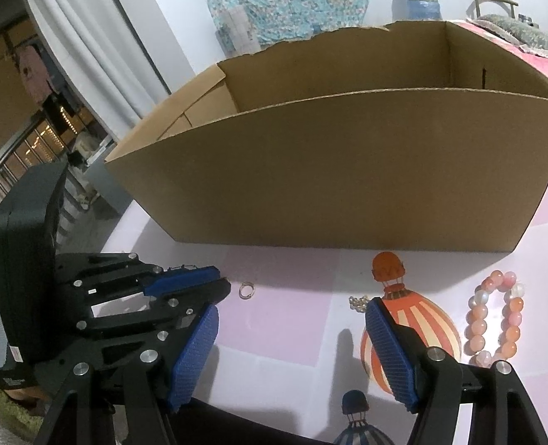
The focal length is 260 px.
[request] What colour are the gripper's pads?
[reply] The gripper's pads are blue.
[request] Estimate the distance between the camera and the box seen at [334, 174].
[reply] Around 11.8 centimeters.
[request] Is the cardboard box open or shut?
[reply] Open at the top
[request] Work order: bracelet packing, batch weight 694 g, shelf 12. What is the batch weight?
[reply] 694 g
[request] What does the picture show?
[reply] A black robotic gripper with blue pads reaches over a pink and white surface printed with hot-air balloons, with a cardboard box, a beaded bracelet and small jewellery pieces on it.
